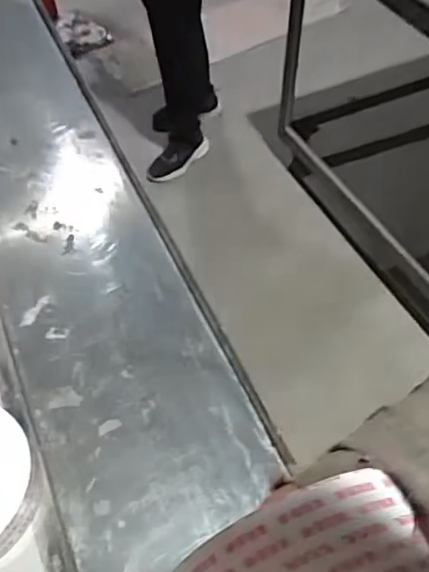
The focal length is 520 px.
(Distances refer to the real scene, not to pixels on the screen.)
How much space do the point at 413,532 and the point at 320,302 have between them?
4.541ft

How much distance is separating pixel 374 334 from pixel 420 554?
1.43m

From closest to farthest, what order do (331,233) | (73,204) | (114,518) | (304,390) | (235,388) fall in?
(114,518) → (235,388) → (73,204) → (304,390) → (331,233)

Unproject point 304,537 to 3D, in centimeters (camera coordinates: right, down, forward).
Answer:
(4.8, 12.9, 24.7)

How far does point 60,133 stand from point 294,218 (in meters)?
1.23

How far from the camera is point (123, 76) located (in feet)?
8.14

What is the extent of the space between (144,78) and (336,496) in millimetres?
2488

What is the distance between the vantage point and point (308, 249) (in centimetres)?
182.9

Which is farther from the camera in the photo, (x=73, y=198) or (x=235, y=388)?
(x=73, y=198)

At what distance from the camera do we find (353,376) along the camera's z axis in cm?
160.8

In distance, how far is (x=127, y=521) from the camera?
42.1 centimetres

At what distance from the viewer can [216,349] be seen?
559 millimetres

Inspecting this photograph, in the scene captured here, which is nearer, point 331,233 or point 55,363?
point 55,363

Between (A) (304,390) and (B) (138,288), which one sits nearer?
(B) (138,288)

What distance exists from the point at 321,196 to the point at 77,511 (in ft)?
5.81

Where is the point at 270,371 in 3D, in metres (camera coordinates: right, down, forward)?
(0.168, 0.268, 1.570)

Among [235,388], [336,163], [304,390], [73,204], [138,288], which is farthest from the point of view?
[336,163]

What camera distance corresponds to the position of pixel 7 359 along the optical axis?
57.6 centimetres

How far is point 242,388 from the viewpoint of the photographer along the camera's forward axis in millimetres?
526

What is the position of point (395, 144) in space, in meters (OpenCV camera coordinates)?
(0.660, -0.461, 2.222)

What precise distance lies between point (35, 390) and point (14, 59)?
2.035 feet

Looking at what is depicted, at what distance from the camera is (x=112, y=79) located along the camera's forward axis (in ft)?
8.03

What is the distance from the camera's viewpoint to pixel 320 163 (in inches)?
82.35
